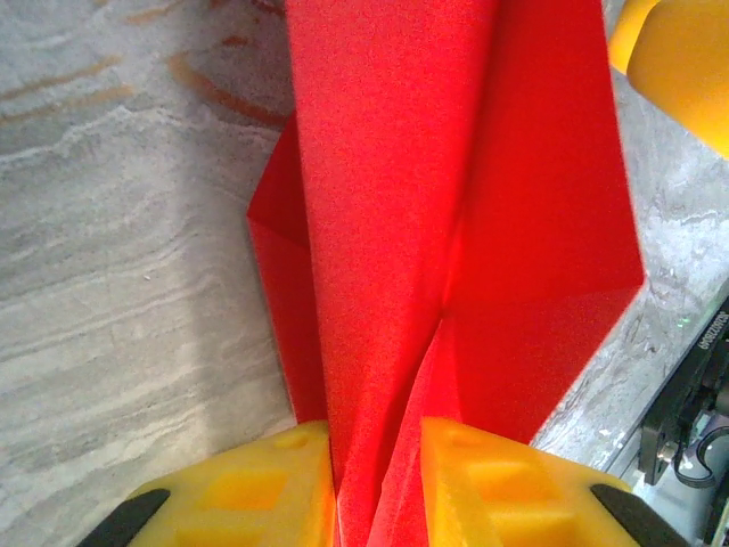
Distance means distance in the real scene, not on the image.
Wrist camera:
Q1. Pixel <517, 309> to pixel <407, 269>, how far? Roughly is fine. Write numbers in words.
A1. Twenty-seven millimetres

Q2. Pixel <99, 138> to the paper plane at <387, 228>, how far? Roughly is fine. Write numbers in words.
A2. Forty-three millimetres

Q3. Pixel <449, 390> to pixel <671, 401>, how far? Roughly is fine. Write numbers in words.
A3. Two hundred fifty-six millimetres

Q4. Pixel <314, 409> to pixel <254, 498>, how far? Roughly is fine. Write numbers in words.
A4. Twenty-one millimetres

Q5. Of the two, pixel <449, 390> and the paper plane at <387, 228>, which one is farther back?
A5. Pixel <449, 390>

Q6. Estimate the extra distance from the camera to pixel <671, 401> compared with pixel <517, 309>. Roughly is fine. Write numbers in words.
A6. One hundred eighty-nine millimetres

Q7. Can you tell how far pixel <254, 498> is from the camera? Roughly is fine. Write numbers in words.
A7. Seventy-one millimetres

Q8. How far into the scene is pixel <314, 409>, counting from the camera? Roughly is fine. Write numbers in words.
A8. Eighty-nine millimetres

